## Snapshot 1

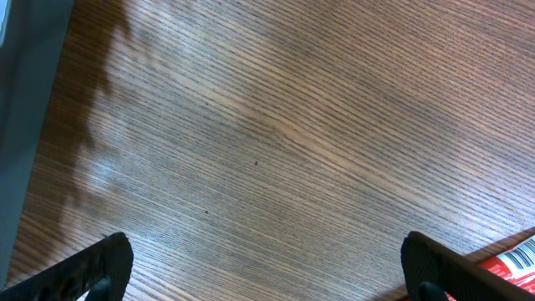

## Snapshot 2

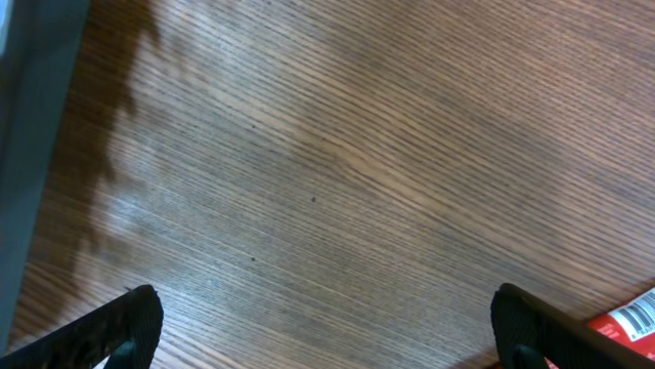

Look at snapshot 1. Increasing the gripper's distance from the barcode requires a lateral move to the left.
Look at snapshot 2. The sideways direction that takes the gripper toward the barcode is right.
